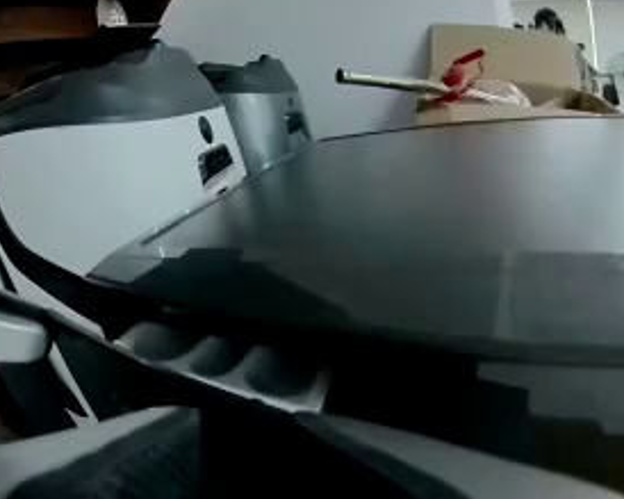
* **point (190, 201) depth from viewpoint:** 53 centimetres
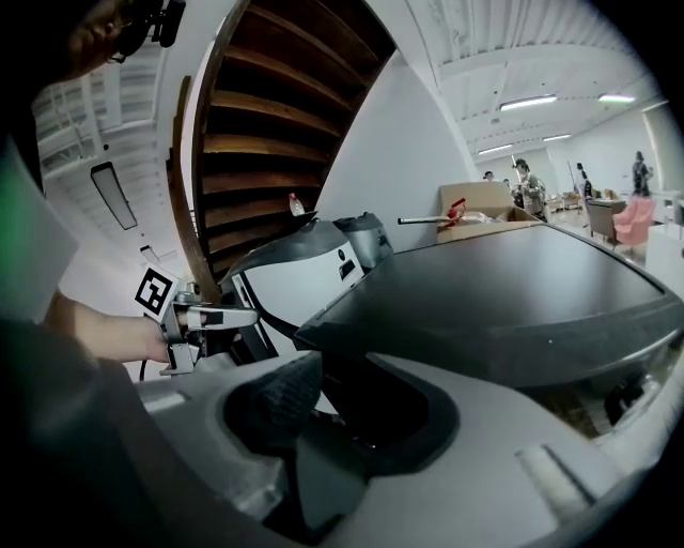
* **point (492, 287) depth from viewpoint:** 20 centimetres
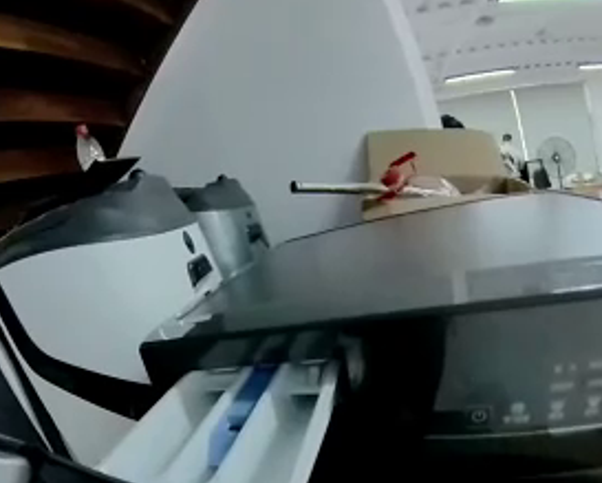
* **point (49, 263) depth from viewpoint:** 45 centimetres
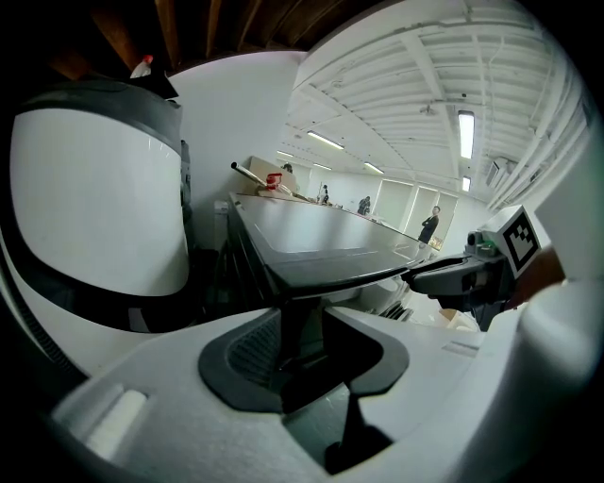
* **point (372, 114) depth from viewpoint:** 202 centimetres
